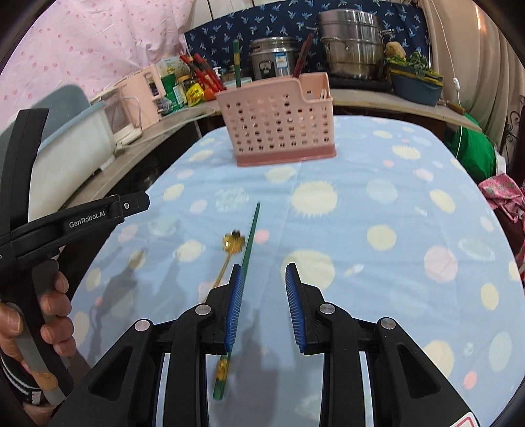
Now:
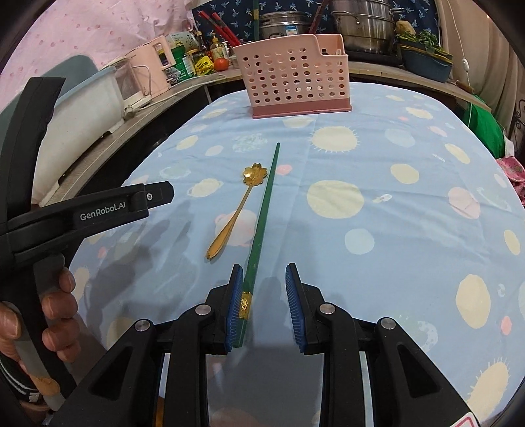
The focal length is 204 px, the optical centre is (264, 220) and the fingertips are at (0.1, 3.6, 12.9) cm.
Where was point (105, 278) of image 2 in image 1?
[104, 328]
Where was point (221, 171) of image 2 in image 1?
[204, 233]
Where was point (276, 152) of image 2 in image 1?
[255, 215]
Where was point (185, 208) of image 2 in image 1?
[172, 272]
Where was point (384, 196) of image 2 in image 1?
[356, 267]
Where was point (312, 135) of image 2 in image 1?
[292, 193]
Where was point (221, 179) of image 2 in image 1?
[203, 242]
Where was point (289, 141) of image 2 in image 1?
[269, 201]
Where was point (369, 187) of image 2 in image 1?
[342, 257]
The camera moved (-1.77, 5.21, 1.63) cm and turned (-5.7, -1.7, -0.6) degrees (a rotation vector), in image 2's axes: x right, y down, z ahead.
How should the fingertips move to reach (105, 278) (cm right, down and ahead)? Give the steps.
Match in image 1: (104, 328)
Lens distortion: too large to triangulate
Depth by eye ≈ 17.9 cm
Right of the camera ≈ -18.7 cm
Down from the camera ≈ 6.8 cm
From the fingertips = (right, down, depth) - fingertips = (-18.7, 6.8, 17.9) - (0.1, 3.6, 12.9) = (-18.8, 3.2, 5.0) cm
Would the fingertips close on that exact spot? no
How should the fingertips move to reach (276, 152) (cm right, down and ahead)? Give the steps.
Match in image 1: (255, 215)
Lens distortion: small
Without the rotation = (255, 215) rotated by (5.7, 1.7, 0.6) degrees = (261, 195)
Parallax in y = 195 - 152 = 43 px
Pixels from centre = 195 - 220 = -25 px
Depth = (focal length × move down - pixels from centre × move ahead) / parallax = (204 × 5.21 - (-25) × 1.63) / 43 = (1062.84 - (-40.75)) / 43 = 1103.59 / 43 = 25.7 cm
Right of the camera ≈ 1.6 cm
Down from the camera ≈ -8.9 cm
From the fingertips = (right, down, depth) - fingertips = (1.6, -8.9, 25.7) - (0.1, 3.6, 12.9) = (1.5, -12.5, 12.8) cm
Would the fingertips close on that exact spot? no
